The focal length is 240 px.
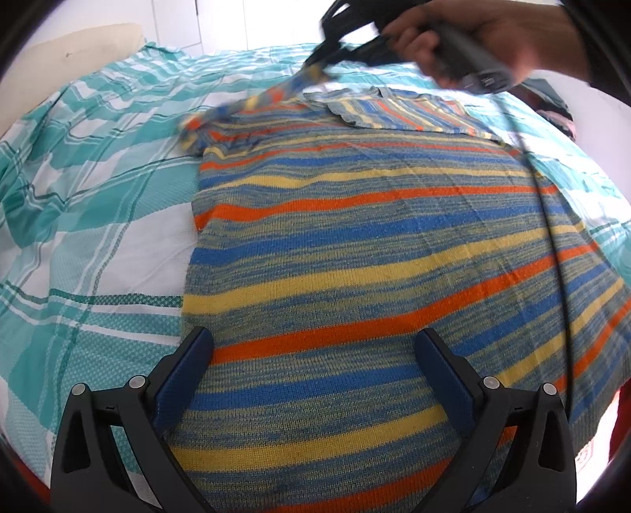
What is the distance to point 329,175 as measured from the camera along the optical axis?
16.4cm

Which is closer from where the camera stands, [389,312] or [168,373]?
[168,373]

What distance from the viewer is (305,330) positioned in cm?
9.6

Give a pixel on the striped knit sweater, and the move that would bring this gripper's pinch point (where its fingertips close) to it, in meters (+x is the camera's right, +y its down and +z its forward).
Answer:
(375, 252), offset (0.032, -0.039, -0.011)

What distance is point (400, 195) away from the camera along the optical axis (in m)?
0.150

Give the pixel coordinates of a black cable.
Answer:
(557, 268)

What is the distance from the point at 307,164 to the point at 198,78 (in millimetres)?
629

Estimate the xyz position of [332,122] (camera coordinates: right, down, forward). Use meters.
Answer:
(0.022, -0.156, 0.241)

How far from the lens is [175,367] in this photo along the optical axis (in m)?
0.070

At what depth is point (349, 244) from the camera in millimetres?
123

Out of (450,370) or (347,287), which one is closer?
(450,370)

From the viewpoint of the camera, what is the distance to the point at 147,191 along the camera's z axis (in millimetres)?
176

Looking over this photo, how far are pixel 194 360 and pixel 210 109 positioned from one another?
364mm

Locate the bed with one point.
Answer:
(91, 166)

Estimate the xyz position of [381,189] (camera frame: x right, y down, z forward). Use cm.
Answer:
(4.6, -4.8, 15.3)

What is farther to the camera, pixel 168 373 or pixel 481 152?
pixel 481 152

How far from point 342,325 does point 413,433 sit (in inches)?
2.09

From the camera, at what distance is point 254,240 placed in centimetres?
12.7

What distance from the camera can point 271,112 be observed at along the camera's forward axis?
27.2cm

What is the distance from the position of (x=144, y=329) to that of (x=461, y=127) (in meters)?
0.395

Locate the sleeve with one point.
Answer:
(252, 106)
